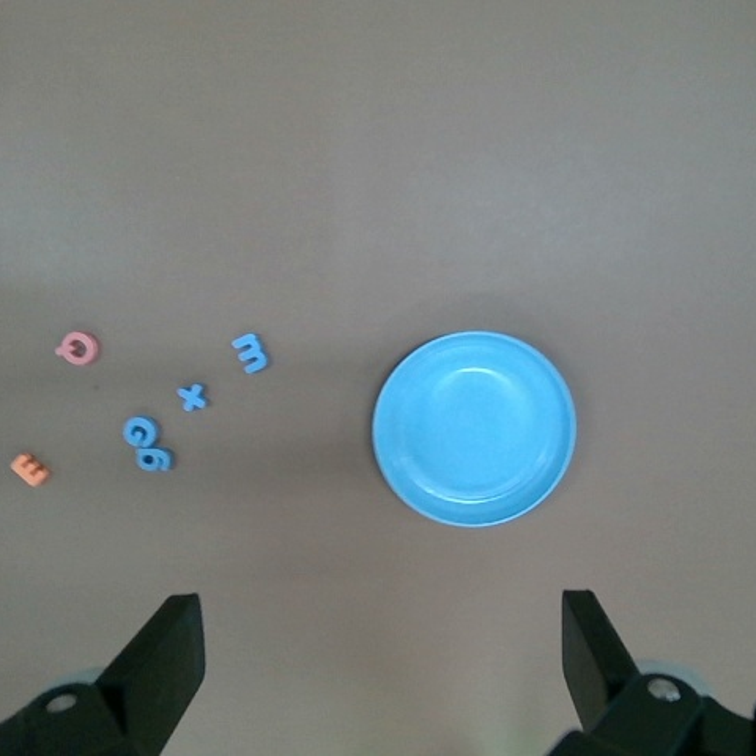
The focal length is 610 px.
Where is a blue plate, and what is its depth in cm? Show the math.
Location: (473, 416)
Opposite edges: (374, 429), (575, 429)
Apparent size = 575 - 374 = 201 px
Actual size ≈ 19.8 cm
Distance from the camera = focal length × actual size / apparent size = 610 × 19.8 / 201 = 60.1 cm
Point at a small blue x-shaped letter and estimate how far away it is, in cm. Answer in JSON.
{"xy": [189, 394], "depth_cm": 61.1}
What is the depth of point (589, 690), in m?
0.122
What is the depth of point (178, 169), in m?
0.581
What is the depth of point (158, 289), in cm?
60.0
